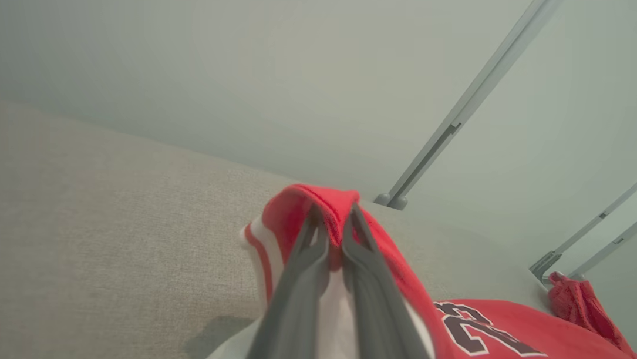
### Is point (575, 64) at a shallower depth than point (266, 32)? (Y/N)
N

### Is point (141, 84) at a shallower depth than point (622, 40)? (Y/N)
Y

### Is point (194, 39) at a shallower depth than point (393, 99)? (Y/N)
Y

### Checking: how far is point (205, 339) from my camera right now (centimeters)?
16.6 centimeters

